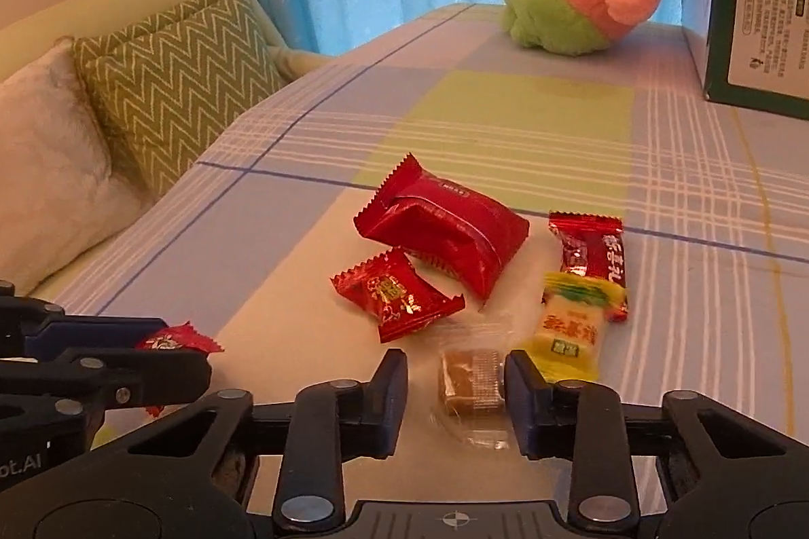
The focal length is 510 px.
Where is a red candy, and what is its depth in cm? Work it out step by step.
Pixel: (462, 232)
Opposite edges: (377, 190), (508, 261)
Span in pixels = sqrt((508 - 377)**2 + (261 - 190)**2) = 149 px
True span ~ 6.2 cm
Depth = focal length * true span / span in pixels = 510 * 6.2 / 149 = 21.2 cm
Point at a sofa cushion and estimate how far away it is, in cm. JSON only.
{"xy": [168, 82], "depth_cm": 84.3}
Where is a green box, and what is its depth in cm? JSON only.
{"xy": [794, 32], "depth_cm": 28.4}
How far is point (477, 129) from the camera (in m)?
0.32
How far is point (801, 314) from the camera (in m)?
0.18
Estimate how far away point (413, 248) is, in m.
0.21
